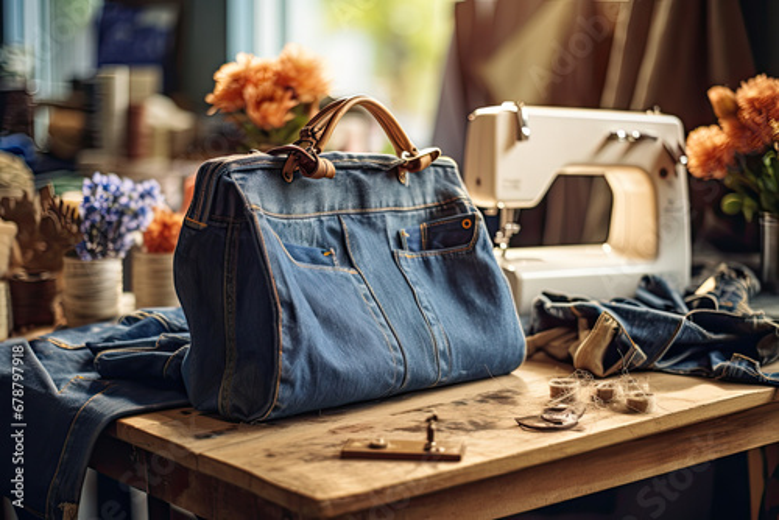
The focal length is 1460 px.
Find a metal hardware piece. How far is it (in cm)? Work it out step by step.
Position in the image: (407, 447)
Edges: (341, 450), (465, 446)
Apparent size = sqrt((465 - 341)^2 + (450 - 446)^2) = 124 px
Physical size ≈ 11.6 cm
Depth = focal length * physical size / apparent size = 1460 * 11.6 / 124 = 136.6 cm
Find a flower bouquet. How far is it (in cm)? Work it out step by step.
Position in the image: (105, 245)
Edges: (75, 326), (126, 179)
Apparent size = sqrt((126 - 75)^2 + (326 - 179)^2) = 156 px
Physical size ≈ 19.6 cm
Depth = focal length * physical size / apparent size = 1460 * 19.6 / 156 = 183.4 cm
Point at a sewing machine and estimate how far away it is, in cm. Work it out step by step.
Position in the image: (588, 153)
Edges: (468, 139), (689, 245)
Apparent size = sqrt((689 - 468)^2 + (245 - 139)^2) = 245 px
Physical size ≈ 32.5 cm
Depth = focal length * physical size / apparent size = 1460 * 32.5 / 245 = 193.7 cm
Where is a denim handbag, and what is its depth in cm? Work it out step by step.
Position in the image: (337, 277)
Edges: (178, 284), (502, 274)
Apparent size = sqrt((502 - 178)^2 + (284 - 274)^2) = 324 px
Physical size ≈ 33.8 cm
Depth = focal length * physical size / apparent size = 1460 * 33.8 / 324 = 152.3 cm
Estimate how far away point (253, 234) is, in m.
1.458
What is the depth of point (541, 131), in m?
1.864
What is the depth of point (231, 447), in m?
1.402
